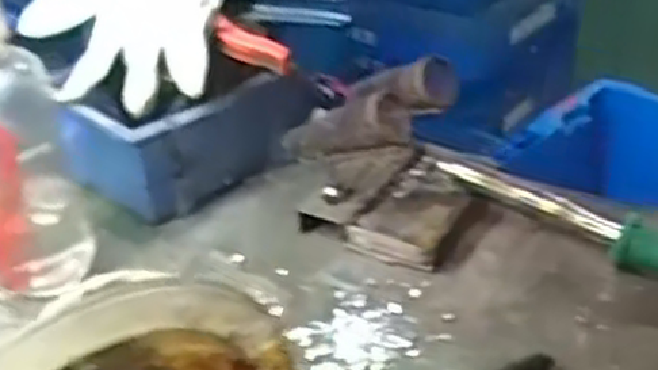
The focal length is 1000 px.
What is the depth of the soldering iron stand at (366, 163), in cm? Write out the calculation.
Opposite edges: (423, 57), (423, 270)
Actual size ≈ 13.7 cm
Apparent size = 270 - 57 = 213 px
Depth = focal length * actual size / apparent size = 1000 * 13.7 / 213 = 64.3 cm
